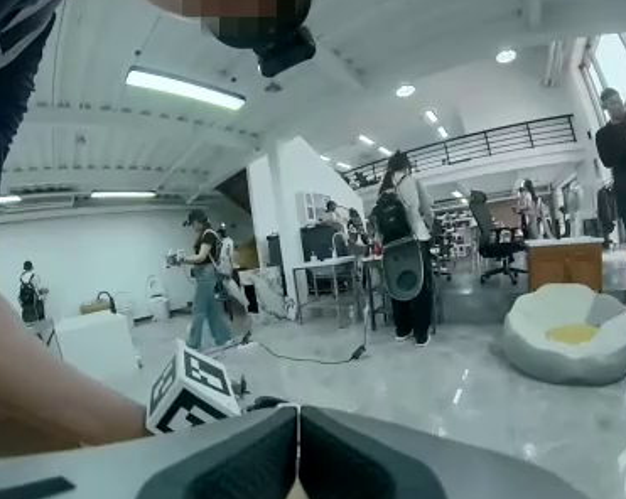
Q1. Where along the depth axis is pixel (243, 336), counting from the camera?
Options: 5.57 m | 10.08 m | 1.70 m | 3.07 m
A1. 3.07 m

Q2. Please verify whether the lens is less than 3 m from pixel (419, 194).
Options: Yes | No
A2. Yes

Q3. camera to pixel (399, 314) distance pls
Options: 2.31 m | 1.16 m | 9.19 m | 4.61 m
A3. 2.31 m

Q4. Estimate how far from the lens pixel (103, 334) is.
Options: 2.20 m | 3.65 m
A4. 2.20 m

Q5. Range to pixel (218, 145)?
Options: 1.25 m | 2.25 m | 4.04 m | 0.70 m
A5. 4.04 m

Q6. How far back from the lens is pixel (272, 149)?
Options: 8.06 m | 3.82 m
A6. 3.82 m

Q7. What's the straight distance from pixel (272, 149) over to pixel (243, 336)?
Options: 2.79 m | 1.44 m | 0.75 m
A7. 2.79 m

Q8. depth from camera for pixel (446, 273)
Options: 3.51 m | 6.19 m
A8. 3.51 m

